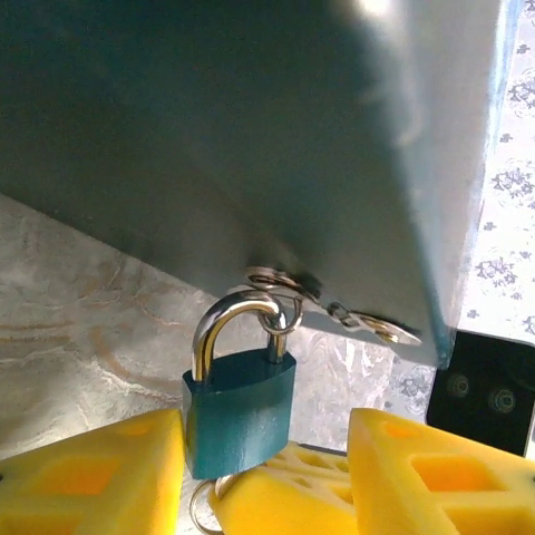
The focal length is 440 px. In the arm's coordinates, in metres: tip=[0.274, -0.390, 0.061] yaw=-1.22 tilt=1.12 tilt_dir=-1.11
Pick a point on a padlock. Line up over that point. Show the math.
Padlock: at (237, 407)
Where the gripper would land: (111, 380)
Gap right in the image ≈ -0.005 m, after correcting for the viewing angle (in raw pixels, the point is right of the landing spot)
Gap up in the image ≈ 0.008 m, after correcting for the viewing angle (in raw pixels, the point is below the landing spot)
Image right, in the arm's axes = (cos(yaw), sin(yaw)) = (cos(-1.22), sin(-1.22)) = (0.344, -0.939)
Image up, in the arm's axes = (-sin(yaw), cos(yaw)) = (0.939, 0.344)
Move = gap right · image right + gap up · image up = -0.005 · (0.344, -0.939) + 0.008 · (0.939, 0.344) = (0.006, 0.007) m
Goal = tip + move = (0.274, -0.390) + (0.006, 0.007) = (0.280, -0.383) m
Length of the move = √(0.006² + 0.007²) = 0.009 m
Lined up to begin with (within 0.02 m)? 0.009 < 0.02, so yes
